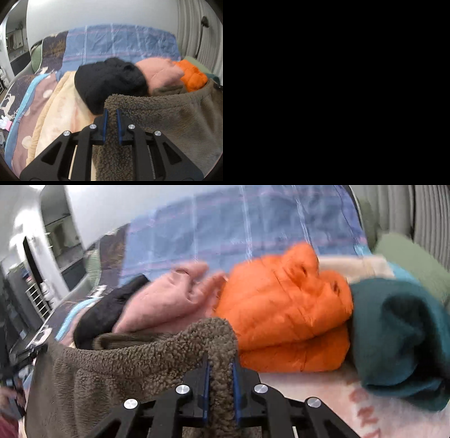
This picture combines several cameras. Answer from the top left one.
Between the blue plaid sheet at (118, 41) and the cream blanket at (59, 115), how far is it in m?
0.871 m.
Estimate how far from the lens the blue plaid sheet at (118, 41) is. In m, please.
0.836 m.
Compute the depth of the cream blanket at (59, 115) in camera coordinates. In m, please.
0.270 m.
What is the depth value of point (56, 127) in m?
0.230 m.
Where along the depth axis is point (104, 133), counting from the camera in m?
0.069 m.
